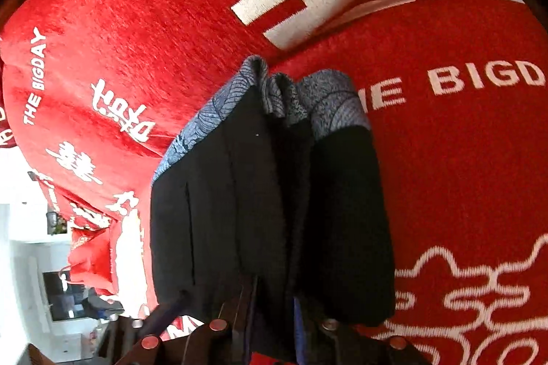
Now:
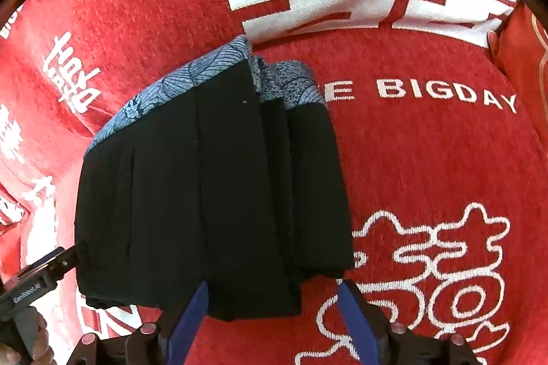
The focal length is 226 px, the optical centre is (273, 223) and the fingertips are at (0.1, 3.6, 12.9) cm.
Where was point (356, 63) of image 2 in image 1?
[401, 54]
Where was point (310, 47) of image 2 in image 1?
[349, 42]
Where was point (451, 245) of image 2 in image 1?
[511, 290]
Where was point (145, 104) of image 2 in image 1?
[187, 140]
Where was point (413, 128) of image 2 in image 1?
[474, 134]
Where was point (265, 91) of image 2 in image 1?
[289, 114]
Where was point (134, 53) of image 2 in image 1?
[171, 86]
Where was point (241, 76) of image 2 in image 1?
[253, 105]
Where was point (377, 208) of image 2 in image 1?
[431, 243]
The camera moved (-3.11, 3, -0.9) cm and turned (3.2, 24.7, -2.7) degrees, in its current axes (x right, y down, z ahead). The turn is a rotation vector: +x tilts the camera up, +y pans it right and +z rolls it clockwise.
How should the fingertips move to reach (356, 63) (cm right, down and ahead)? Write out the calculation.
Same point in image 1: (401, 54)
Lens distortion: too large to triangulate
Depth: about 15.4 cm
Right of the camera: about 7.4 cm
Down from the camera: about -14.3 cm
Offset = (right, down, depth) - fingertips = (7.4, -14.3, 15.4) - (0.1, 3.6, 12.9) = (7.3, -17.9, 2.5) cm
Between the fingers? no
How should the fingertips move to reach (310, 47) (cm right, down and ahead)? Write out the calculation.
Same point in image 1: (349, 42)
Lens distortion: too large to triangulate
Depth: about 17.2 cm
Right of the camera: about 3.7 cm
Down from the camera: about -17.5 cm
Offset = (right, down, depth) - fingertips = (3.7, -17.5, 17.2) - (0.1, 3.6, 12.9) = (3.6, -21.1, 4.3) cm
Between the fingers? no
